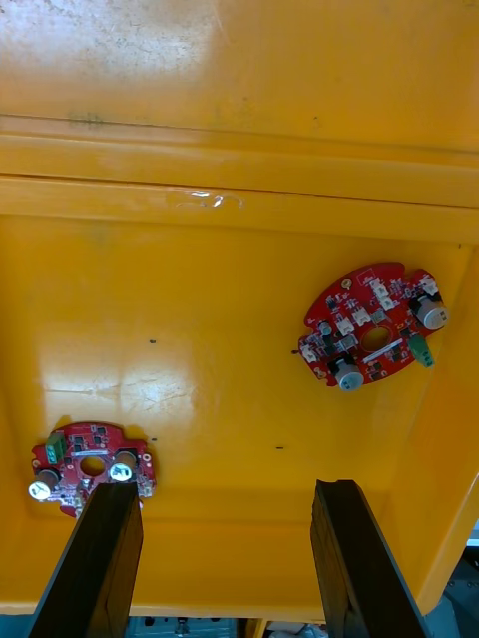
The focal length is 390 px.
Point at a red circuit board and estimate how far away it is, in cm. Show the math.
Position in the image: (349, 302)
Edges: (308, 365), (434, 281)
Size in the image = sqrt((434 - 308)^2 + (365 - 281)^2) = 151 px
Real size: about 9.1 cm
Distance = focal length * real size / size in the image = 390 * 9.1 / 151 = 23.5 cm
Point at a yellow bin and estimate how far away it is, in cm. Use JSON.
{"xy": [207, 184], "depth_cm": 15.4}
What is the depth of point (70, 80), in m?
0.19
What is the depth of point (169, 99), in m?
0.20
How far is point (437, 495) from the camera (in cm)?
26.2
